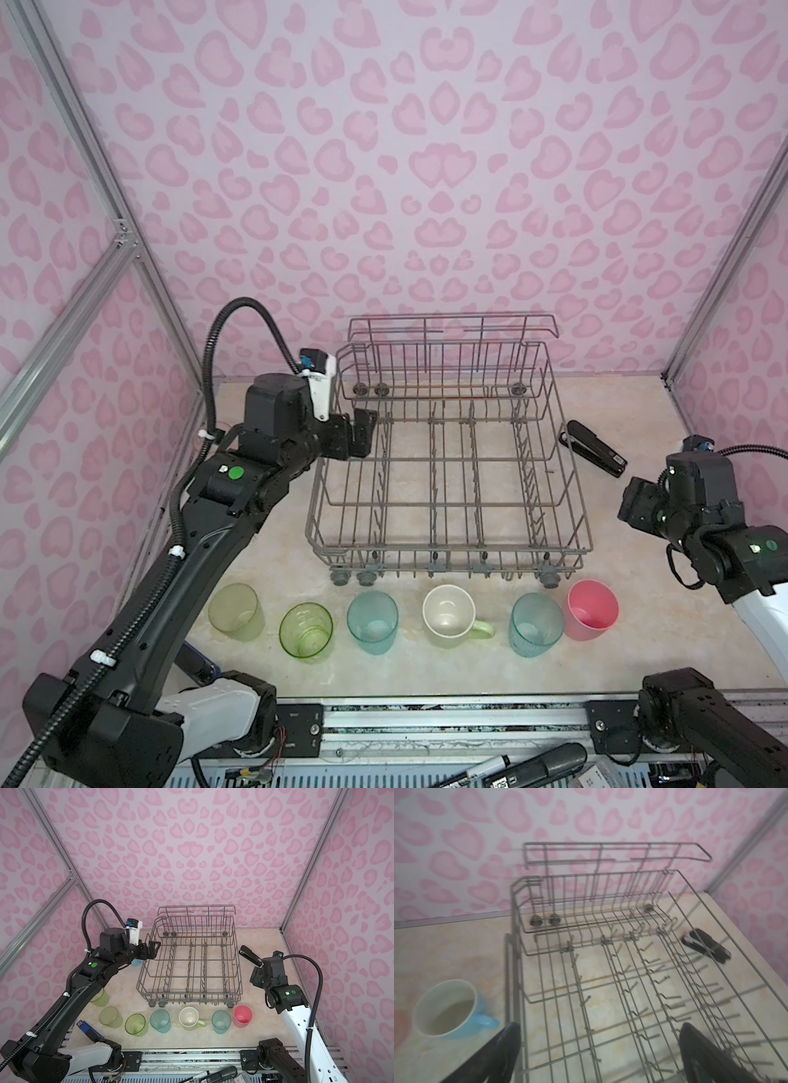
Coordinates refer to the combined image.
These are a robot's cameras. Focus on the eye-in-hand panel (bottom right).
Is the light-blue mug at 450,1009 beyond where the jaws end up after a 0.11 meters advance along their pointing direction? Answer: yes
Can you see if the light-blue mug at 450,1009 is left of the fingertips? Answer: yes
